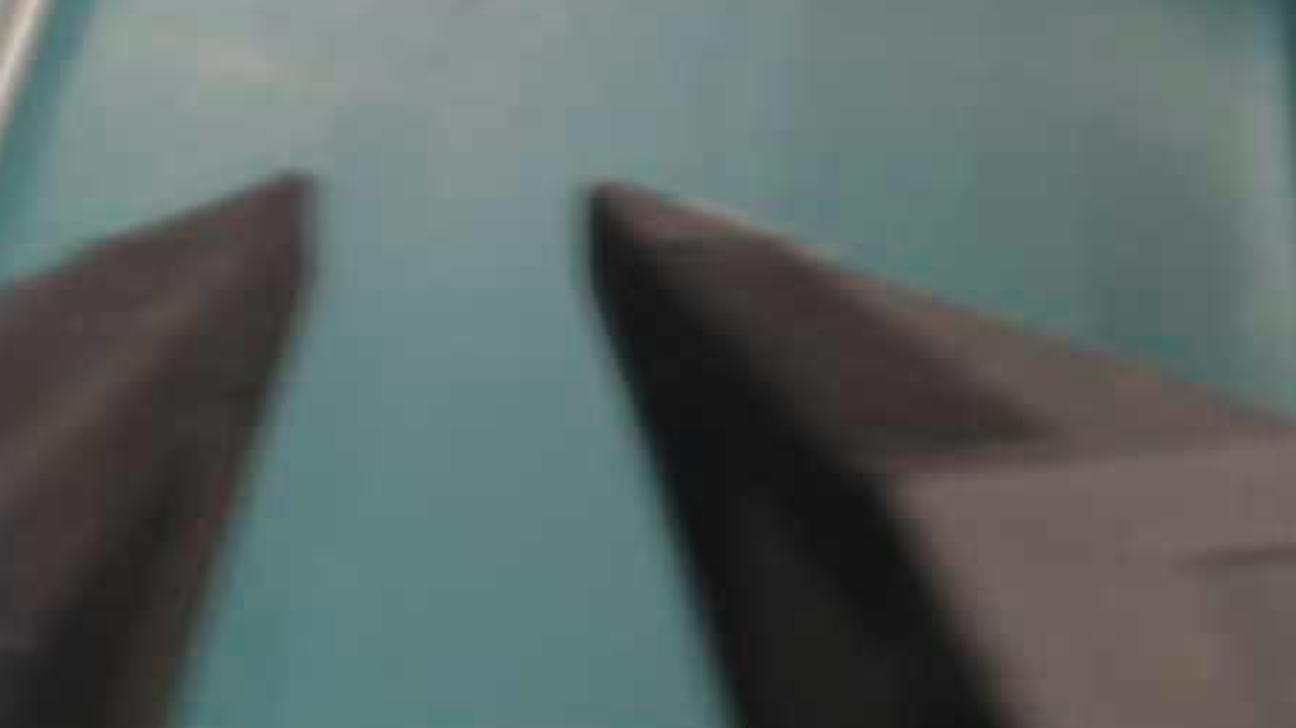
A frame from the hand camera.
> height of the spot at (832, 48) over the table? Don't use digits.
zero centimetres
